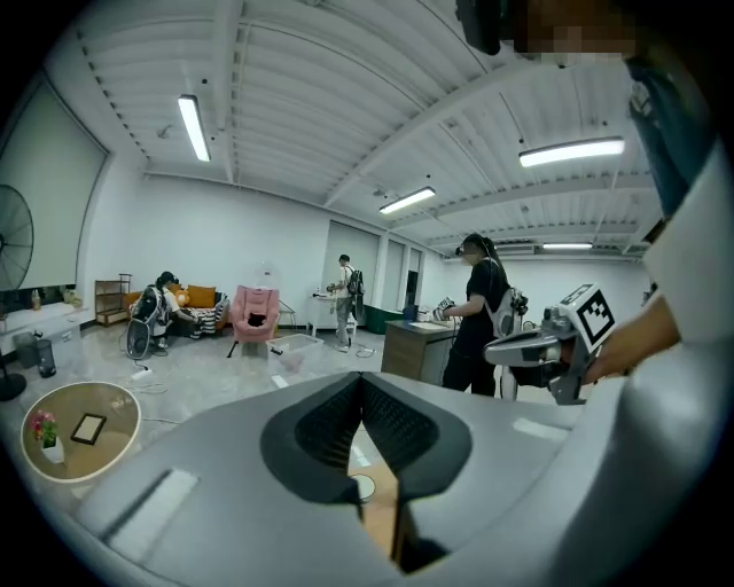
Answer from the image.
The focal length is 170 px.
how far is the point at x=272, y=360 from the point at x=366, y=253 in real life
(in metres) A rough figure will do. 3.5 meters
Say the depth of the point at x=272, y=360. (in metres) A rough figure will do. 1.8 meters
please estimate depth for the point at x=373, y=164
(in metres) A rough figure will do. 2.0 meters
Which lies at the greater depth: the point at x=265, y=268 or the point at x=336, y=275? The point at x=336, y=275
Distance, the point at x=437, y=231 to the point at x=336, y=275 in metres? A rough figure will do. 3.0 meters
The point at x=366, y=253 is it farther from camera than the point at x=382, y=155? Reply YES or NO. YES
